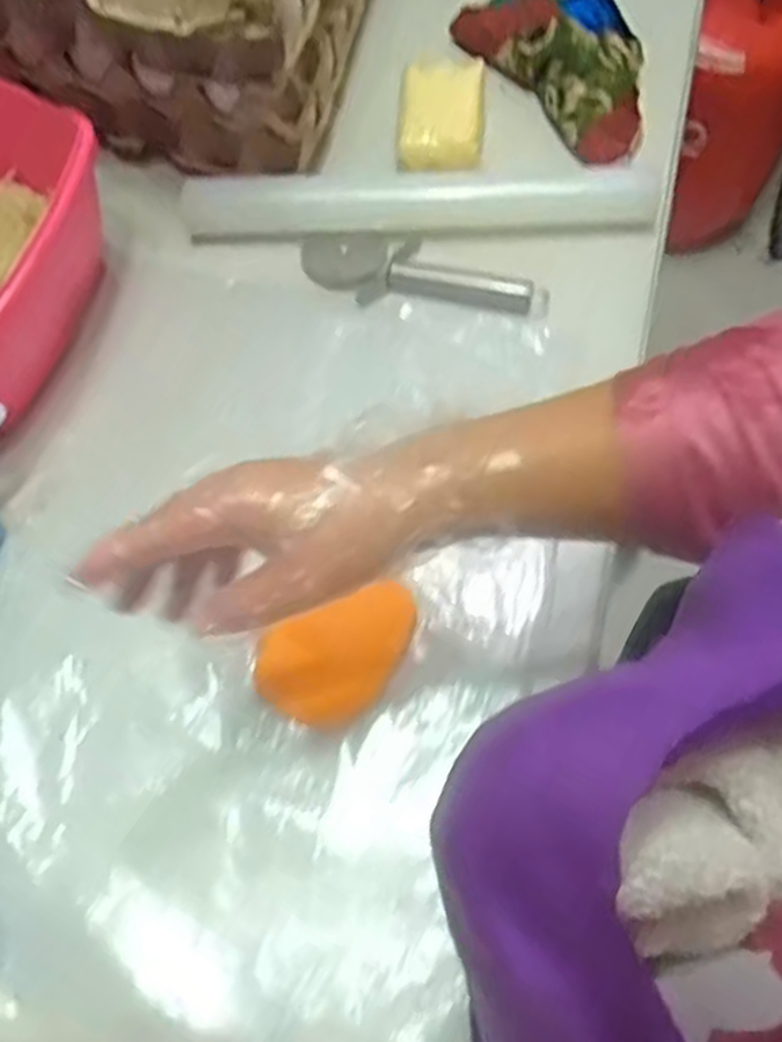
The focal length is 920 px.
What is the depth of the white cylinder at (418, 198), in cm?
66.5
